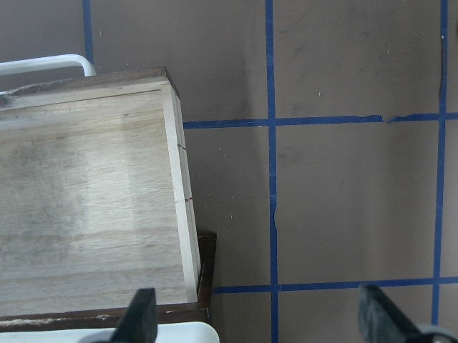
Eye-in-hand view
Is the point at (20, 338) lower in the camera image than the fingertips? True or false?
True

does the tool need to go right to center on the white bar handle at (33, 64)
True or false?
False

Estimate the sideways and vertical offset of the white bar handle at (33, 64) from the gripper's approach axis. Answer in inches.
7.9 in to the left; 5.7 in up

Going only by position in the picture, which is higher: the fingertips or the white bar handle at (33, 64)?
The white bar handle at (33, 64)

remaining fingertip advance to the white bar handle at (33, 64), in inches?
6.6 in

